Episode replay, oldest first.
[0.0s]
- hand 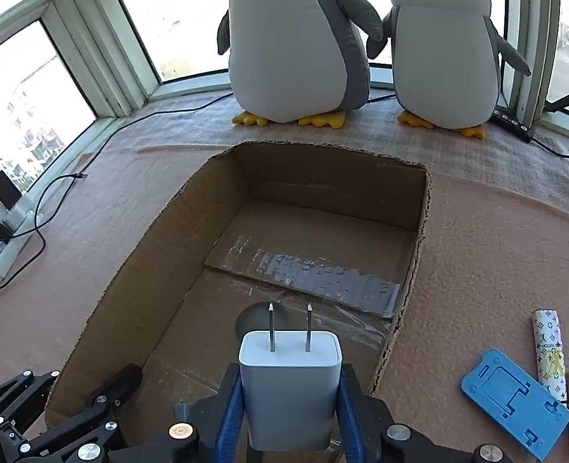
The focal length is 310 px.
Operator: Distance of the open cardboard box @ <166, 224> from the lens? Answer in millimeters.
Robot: about 219 millimeters
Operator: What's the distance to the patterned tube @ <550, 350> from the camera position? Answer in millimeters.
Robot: about 137 millimeters
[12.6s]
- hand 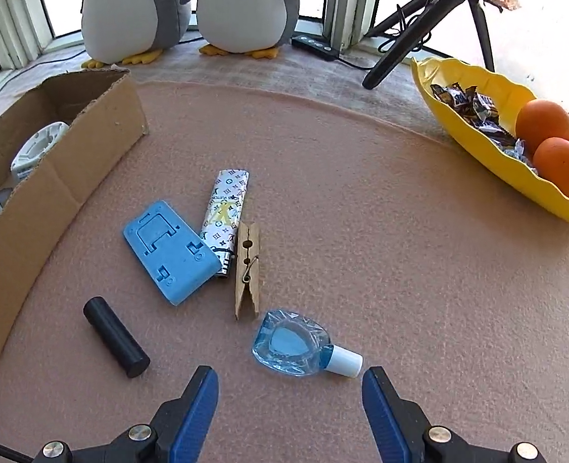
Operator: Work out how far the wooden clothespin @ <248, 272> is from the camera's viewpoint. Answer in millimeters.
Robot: about 172 millimeters
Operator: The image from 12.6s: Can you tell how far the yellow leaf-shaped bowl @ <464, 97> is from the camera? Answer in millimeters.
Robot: about 268 millimeters
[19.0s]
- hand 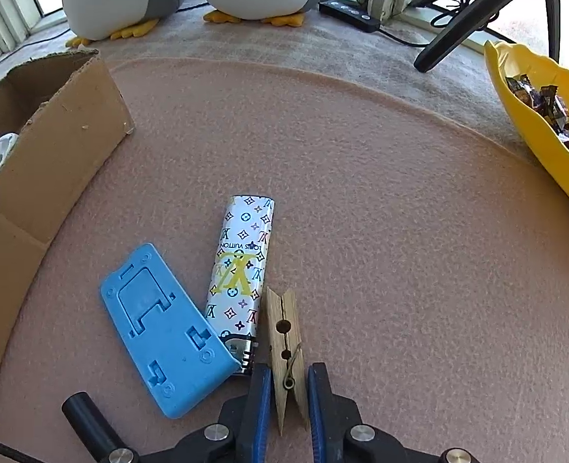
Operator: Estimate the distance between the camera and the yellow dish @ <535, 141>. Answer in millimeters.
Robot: about 150 millimeters
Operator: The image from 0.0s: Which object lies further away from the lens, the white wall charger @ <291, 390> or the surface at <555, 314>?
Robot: the surface at <555, 314>
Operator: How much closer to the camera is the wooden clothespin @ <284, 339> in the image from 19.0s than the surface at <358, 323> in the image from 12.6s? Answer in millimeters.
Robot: 49 millimeters
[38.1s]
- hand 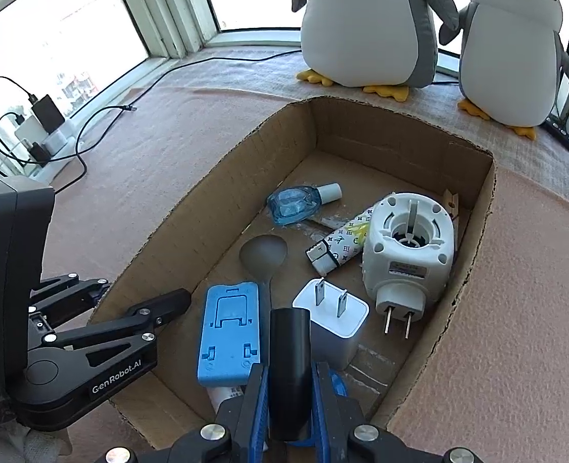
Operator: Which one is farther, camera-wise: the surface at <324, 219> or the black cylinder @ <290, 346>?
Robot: the surface at <324, 219>
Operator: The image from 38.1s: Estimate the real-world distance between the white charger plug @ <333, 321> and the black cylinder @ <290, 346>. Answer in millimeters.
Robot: about 39 millimeters
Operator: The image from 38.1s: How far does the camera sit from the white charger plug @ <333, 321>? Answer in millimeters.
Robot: about 145 millimeters
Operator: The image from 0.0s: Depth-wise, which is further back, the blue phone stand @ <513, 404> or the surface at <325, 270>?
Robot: the surface at <325, 270>
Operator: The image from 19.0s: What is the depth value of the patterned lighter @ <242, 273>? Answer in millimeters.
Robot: about 129 millimeters
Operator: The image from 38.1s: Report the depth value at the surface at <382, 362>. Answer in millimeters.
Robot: about 172 millimeters
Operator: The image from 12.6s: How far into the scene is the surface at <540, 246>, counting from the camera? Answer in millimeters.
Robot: about 208 millimeters
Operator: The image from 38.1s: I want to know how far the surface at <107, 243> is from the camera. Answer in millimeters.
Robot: about 287 millimeters
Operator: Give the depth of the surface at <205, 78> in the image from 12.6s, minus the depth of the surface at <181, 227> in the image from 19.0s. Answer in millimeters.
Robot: 168 millimeters
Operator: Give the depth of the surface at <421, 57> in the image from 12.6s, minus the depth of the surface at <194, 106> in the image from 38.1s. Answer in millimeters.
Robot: -59 millimeters
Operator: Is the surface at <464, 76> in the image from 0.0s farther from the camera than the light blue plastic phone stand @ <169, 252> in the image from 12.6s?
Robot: yes
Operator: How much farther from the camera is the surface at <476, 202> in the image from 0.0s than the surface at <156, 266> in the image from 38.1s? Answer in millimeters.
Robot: 44 millimeters
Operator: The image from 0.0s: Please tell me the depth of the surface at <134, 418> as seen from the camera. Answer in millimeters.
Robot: about 176 millimeters
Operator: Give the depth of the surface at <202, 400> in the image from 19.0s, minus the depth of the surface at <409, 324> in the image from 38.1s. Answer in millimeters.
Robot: -55 millimeters
